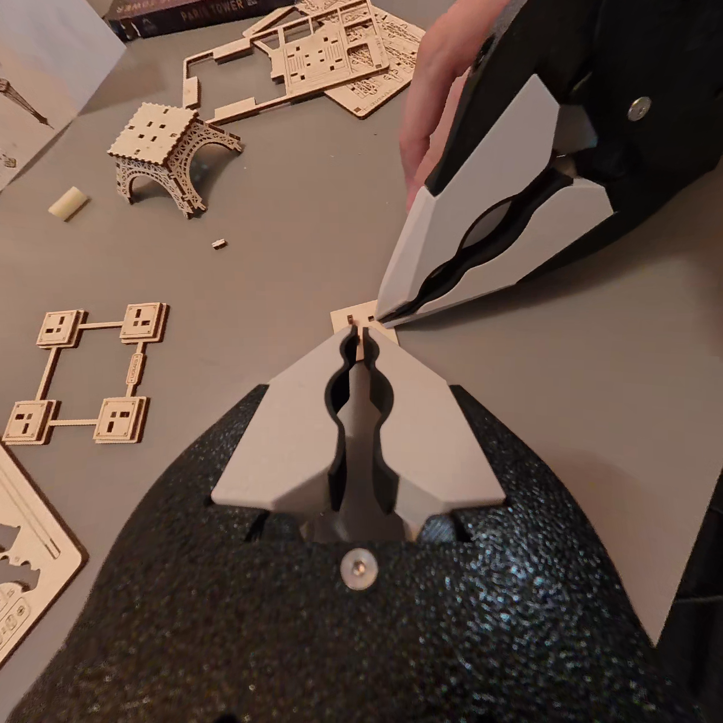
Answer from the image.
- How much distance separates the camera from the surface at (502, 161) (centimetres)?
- 10.2 centimetres
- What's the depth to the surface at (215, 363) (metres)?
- 0.173 metres
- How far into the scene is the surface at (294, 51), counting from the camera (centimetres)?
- 24.2 centimetres
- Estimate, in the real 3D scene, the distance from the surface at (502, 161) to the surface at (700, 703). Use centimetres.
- 25.6 centimetres
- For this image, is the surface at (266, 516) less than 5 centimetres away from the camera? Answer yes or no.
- no
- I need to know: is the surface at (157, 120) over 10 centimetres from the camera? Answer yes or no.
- yes
